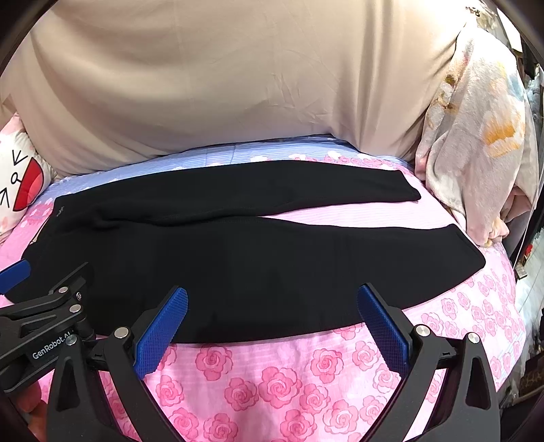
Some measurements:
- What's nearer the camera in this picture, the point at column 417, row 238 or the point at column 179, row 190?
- The point at column 417, row 238.
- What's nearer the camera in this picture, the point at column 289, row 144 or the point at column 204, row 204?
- The point at column 204, row 204.
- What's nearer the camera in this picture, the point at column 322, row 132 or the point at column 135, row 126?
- The point at column 135, row 126.
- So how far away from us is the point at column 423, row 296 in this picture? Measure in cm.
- About 20.4 cm.
